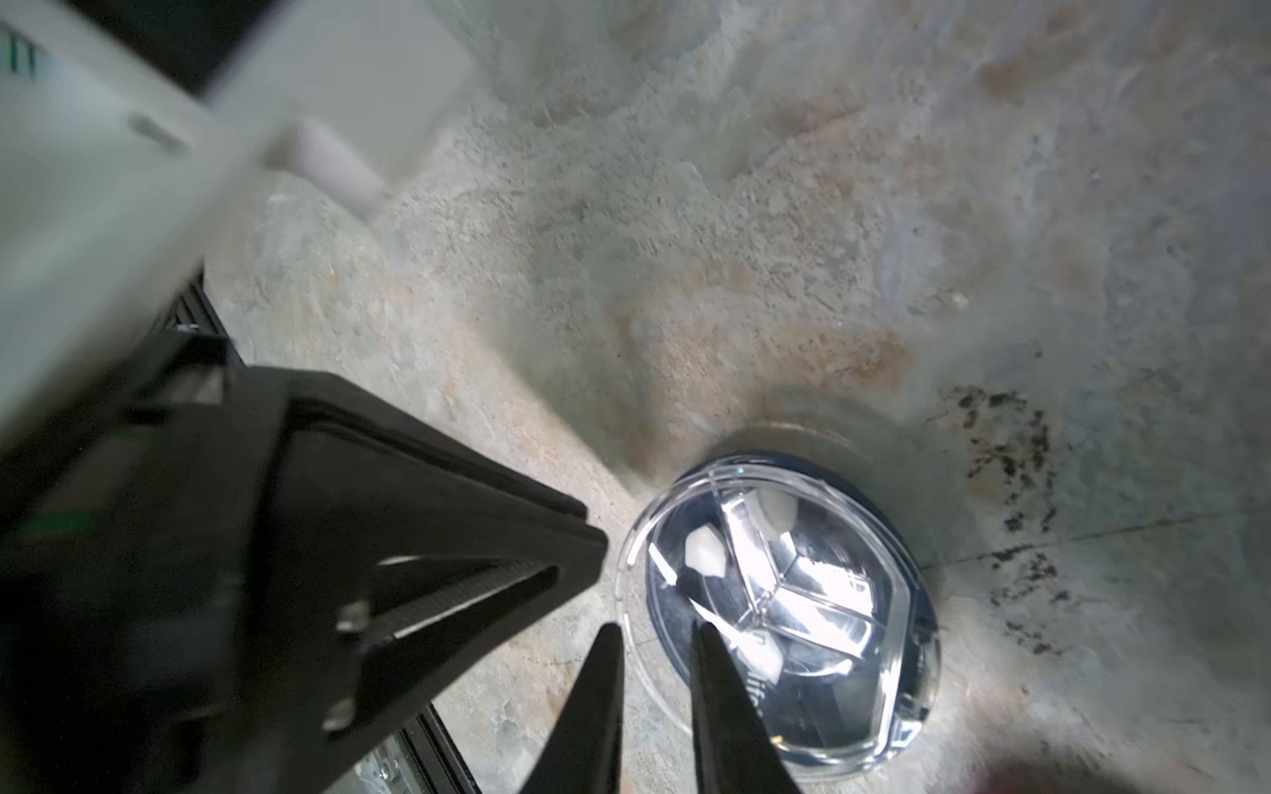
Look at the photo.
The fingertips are 1.9 inches off the table.
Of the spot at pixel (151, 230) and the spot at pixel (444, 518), the spot at pixel (151, 230) is higher.
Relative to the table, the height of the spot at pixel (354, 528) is 3.6 inches.
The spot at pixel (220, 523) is 4.2 inches above the table.
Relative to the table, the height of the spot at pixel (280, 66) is 3.8 inches.
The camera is 4.8 inches above the table.
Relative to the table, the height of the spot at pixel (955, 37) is 0.0 inches.
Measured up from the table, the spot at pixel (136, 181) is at 4.2 inches.
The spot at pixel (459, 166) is 0.0 inches above the table.
